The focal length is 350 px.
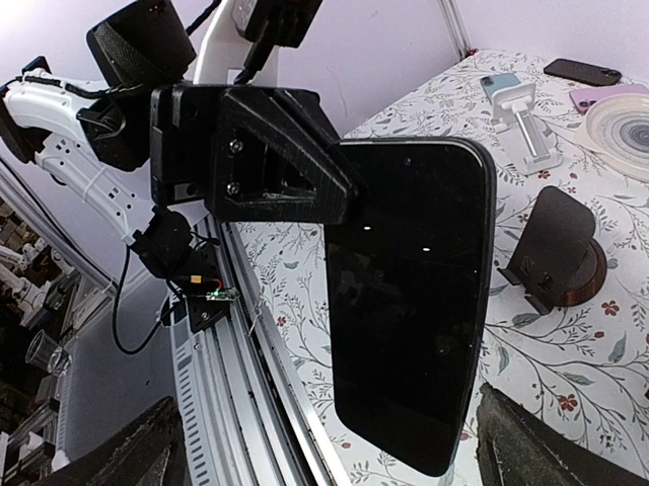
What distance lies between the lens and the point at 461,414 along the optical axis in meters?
0.11

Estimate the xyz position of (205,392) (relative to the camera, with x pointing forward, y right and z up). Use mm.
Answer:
(389, -152, -191)

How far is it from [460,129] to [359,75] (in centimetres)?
29.8

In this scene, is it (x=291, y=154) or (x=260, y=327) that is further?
(x=260, y=327)

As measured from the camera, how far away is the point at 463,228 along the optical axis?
0.322 feet

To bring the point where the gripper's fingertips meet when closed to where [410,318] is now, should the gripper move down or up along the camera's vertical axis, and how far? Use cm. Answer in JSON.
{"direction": "up", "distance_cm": 2.4}

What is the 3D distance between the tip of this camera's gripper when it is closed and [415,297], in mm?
51

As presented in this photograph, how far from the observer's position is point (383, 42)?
0.68 metres

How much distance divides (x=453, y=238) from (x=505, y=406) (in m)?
0.05

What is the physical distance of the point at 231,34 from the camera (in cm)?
15.0

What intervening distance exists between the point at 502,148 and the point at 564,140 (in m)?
0.09

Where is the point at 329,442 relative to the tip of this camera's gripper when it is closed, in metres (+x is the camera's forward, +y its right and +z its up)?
(0.190, 0.001, -0.135)

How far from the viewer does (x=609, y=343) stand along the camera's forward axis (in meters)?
0.21

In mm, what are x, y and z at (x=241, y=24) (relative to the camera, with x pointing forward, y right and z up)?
(135, -39, 100)

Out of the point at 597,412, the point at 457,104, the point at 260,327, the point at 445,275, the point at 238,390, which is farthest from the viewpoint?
the point at 457,104

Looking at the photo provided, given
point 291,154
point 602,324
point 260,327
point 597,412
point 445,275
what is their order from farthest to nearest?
1. point 260,327
2. point 602,324
3. point 597,412
4. point 291,154
5. point 445,275

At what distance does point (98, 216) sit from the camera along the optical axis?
614mm

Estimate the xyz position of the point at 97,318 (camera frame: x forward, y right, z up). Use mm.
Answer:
(671, -532, -181)

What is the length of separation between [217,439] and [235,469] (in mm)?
47

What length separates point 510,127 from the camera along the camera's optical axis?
0.44 metres

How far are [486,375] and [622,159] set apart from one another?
0.31 meters

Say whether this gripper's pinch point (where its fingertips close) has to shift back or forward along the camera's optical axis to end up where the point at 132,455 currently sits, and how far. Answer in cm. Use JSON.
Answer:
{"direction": "back", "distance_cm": 3.0}

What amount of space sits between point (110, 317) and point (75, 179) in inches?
15.46

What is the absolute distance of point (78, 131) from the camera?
0.25 m

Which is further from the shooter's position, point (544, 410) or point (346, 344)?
point (544, 410)

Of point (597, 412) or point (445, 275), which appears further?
point (597, 412)

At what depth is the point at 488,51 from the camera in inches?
26.27
